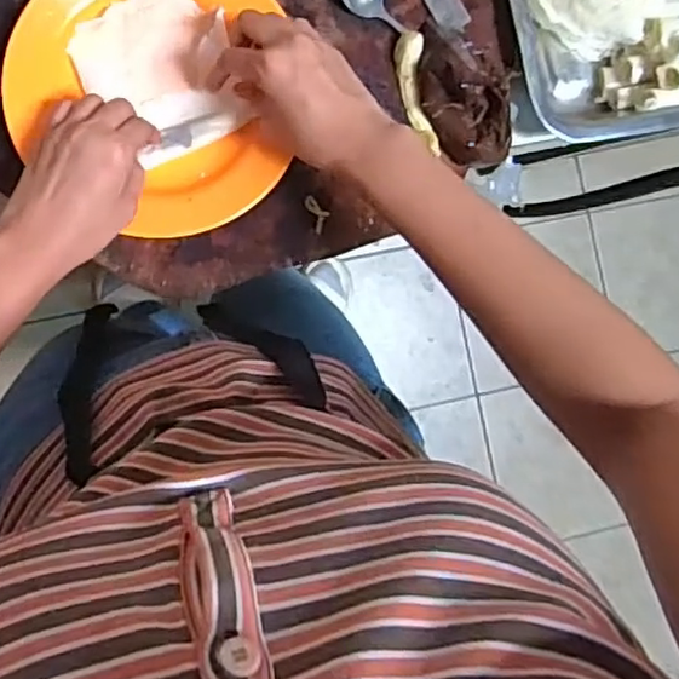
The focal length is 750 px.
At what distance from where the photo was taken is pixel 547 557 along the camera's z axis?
0.276 m

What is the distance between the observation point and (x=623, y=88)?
0.632 metres

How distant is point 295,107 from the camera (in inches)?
17.84

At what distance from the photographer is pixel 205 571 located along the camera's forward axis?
245 mm

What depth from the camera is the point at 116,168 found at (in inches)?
17.21

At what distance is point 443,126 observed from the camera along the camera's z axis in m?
0.579

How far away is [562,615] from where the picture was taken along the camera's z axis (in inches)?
9.91

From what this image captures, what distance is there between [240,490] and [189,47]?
1.214ft

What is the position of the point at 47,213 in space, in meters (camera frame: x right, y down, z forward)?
(-0.181, -0.078, 0.431)

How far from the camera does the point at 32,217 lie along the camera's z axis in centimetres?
42.7

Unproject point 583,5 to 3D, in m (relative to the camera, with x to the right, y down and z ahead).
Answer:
(0.186, -0.263, 0.577)

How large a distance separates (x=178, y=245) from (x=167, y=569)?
32.8 centimetres

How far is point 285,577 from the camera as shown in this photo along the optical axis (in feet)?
0.820

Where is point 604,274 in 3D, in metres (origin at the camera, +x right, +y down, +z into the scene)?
(0.498, -0.150, 1.564)
